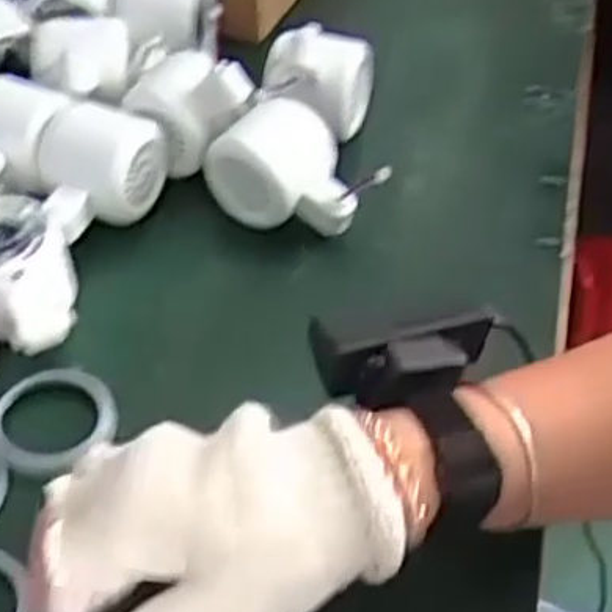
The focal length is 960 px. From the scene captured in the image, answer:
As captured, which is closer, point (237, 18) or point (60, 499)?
point (60, 499)

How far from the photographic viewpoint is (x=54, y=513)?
350 mm

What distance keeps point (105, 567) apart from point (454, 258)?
1.007ft

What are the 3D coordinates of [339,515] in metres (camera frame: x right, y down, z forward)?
(0.012, 0.072, 0.322)

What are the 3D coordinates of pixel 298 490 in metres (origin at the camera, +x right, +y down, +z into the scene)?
(-0.002, 0.064, 0.324)

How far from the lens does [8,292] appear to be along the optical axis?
1.570ft

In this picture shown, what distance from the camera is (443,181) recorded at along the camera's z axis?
0.591m

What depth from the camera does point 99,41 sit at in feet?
2.051

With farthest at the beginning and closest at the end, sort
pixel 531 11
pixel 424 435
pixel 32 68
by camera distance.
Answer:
1. pixel 531 11
2. pixel 32 68
3. pixel 424 435

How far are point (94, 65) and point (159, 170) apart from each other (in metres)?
0.105

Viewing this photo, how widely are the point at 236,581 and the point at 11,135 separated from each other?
35.0 cm

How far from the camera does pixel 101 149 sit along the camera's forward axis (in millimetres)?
559

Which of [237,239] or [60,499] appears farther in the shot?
[237,239]

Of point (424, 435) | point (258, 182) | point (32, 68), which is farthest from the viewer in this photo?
point (32, 68)

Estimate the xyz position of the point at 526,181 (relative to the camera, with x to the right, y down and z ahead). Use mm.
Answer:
(138, -76, 607)

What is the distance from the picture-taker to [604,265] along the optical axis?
3.625ft

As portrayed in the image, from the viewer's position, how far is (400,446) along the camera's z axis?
0.344 m

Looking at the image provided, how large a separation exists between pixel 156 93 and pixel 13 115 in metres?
0.083

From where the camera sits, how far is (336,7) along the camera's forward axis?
29.62 inches

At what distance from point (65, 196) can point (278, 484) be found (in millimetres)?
275

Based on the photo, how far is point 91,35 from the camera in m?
0.624

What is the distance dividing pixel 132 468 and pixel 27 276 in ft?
0.569
